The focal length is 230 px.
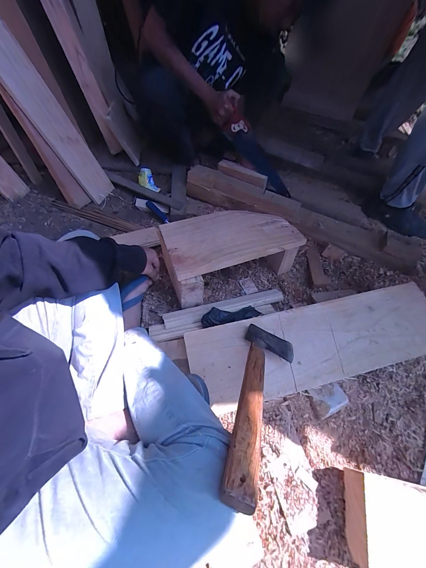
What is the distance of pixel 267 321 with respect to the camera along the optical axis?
550 millimetres

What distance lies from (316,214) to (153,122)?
0.82 metres

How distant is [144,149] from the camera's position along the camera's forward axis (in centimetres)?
118.8

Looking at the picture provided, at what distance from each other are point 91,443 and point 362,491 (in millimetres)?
449

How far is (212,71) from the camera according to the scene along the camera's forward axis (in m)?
0.85

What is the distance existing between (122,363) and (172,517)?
10.22 inches

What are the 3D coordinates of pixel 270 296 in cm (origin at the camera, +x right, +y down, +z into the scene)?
(16.4, 3.6, 64.9)

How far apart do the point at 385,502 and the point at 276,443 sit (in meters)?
0.18

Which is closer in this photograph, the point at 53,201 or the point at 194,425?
the point at 194,425

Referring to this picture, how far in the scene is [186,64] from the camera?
0.76 metres

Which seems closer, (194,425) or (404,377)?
(194,425)

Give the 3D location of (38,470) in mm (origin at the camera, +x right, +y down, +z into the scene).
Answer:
(-222, 239, 290)

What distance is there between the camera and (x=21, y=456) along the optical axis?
0.28m

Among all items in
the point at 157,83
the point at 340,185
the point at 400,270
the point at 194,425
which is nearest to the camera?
the point at 194,425

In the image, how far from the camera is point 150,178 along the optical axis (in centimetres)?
92.4

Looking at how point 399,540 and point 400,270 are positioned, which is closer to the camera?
point 399,540

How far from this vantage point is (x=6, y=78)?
0.60 m

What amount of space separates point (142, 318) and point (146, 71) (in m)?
0.94

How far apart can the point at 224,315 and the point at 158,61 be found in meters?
0.90

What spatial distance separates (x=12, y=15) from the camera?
2.025ft

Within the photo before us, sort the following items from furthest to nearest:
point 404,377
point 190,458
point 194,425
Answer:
point 404,377 → point 194,425 → point 190,458

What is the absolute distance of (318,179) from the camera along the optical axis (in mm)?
1210

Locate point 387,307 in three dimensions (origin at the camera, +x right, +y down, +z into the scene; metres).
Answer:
(0.461, 0.062, 0.606)
